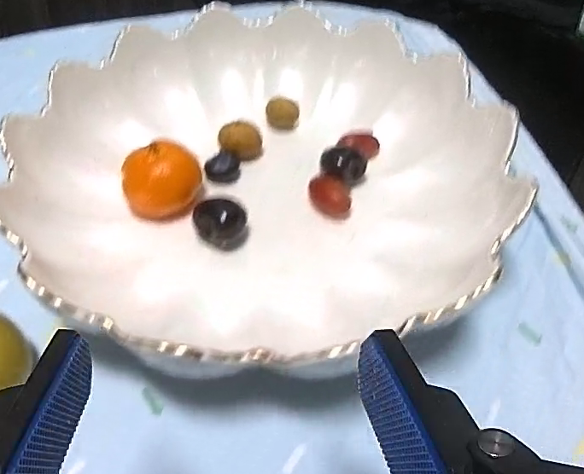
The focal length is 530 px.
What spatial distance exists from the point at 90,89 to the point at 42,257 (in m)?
0.141

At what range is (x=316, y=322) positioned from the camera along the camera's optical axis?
0.832ft

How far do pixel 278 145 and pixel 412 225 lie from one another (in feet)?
0.355

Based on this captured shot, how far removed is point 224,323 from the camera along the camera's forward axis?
253 mm

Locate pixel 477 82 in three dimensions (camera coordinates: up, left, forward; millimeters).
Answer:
(127, -161, 415)

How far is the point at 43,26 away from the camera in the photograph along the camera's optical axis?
0.615 meters

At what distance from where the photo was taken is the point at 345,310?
0.258 m

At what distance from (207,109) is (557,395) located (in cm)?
28.8

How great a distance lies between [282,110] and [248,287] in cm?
13.8

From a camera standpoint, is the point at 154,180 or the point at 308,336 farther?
the point at 154,180

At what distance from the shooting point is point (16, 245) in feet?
0.698

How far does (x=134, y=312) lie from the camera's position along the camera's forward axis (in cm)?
24.4

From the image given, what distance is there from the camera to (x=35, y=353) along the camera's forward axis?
240mm

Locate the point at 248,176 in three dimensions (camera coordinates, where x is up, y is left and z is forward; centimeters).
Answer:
(3.8, 2.7, 32.8)

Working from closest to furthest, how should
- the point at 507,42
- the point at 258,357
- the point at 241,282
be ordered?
1. the point at 258,357
2. the point at 241,282
3. the point at 507,42

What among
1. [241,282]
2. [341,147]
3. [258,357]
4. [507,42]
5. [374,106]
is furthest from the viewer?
[507,42]

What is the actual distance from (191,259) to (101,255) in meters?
0.050

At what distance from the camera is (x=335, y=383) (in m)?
0.243

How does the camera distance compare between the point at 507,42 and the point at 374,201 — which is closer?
the point at 374,201

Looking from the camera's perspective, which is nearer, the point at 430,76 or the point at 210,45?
the point at 430,76

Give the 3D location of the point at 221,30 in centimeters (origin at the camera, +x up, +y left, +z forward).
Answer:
(15.0, 4.9, 35.9)

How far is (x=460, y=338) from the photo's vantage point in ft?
0.854

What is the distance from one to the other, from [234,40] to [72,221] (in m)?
0.180
